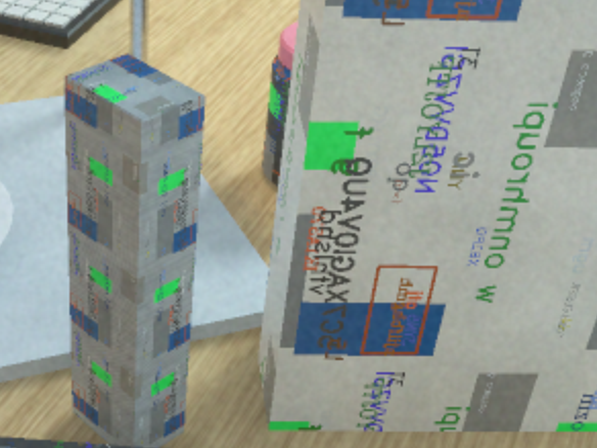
In this image, the depth of the box @ (x=131, y=246) is roughly 18.0 in.
distance from the box @ (x=131, y=246) to pixel (x=346, y=238) is roughly 3.9 in
Looking through the camera, pixel (x=31, y=416) is about 21.5 in away.
The vector from pixel (x=31, y=416) to pixel (x=74, y=199) has a length of 5.4 in.
Between pixel (x=346, y=238) and pixel (x=219, y=350), the nearer to the camera turns out to be pixel (x=346, y=238).
The real-world distance between pixel (x=344, y=3) and pixel (x=219, y=350) is approximately 9.6 in.
Looking through the camera, pixel (x=74, y=199) is about 18.6 in away.
